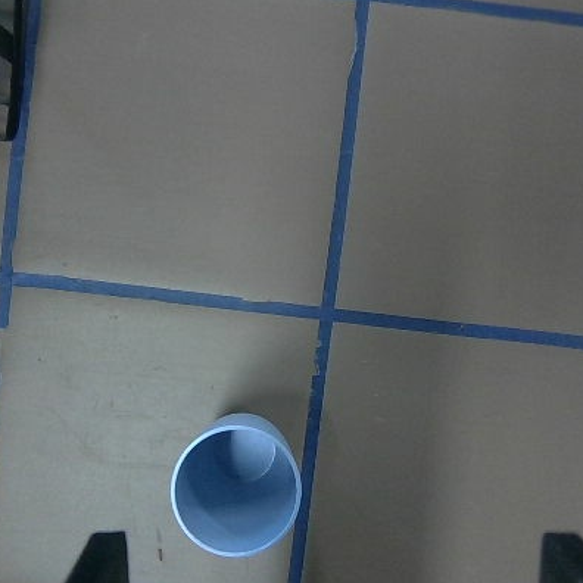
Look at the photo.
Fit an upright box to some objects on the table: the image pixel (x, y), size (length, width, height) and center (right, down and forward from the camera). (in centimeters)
- blue plastic cup: [236, 490], [8.2, 7.7, 10.2], [-3.7, 12.1, 46.1] cm

